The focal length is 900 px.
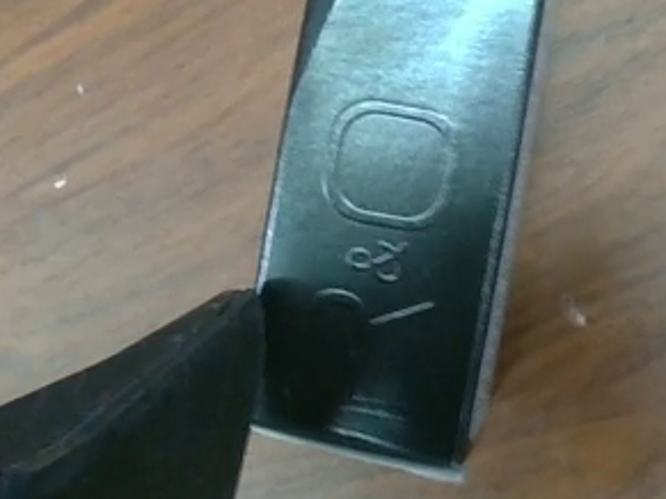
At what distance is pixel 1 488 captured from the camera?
7.9cm

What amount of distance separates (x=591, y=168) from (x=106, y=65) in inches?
4.32

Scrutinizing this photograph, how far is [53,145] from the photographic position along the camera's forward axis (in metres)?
0.213

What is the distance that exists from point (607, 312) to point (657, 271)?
0.047 feet

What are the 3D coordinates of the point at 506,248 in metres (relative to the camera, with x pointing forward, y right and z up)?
(0.158, 0.031, 0.000)

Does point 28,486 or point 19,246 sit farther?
point 19,246

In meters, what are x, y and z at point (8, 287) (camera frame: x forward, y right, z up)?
(0.218, -0.072, -0.008)

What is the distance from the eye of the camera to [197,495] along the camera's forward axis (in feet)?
0.407

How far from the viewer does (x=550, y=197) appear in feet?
0.629

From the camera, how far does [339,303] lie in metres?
0.154

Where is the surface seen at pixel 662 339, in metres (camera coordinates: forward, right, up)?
(0.190, 0.072, -0.020)

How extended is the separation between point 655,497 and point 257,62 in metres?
0.130

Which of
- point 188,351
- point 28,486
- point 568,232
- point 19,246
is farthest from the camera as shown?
point 19,246

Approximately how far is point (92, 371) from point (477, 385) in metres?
0.065

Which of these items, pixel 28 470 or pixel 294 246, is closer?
pixel 28 470

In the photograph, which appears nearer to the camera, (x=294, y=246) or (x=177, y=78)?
(x=294, y=246)

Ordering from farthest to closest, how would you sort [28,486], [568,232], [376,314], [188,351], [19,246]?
1. [19,246]
2. [568,232]
3. [376,314]
4. [188,351]
5. [28,486]

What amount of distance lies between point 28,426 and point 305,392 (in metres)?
0.065

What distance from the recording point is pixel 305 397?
15.7 centimetres

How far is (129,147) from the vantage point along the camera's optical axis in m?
0.210

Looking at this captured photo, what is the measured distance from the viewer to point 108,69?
20.9 cm

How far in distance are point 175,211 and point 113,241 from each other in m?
0.016

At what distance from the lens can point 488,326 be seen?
0.150 m
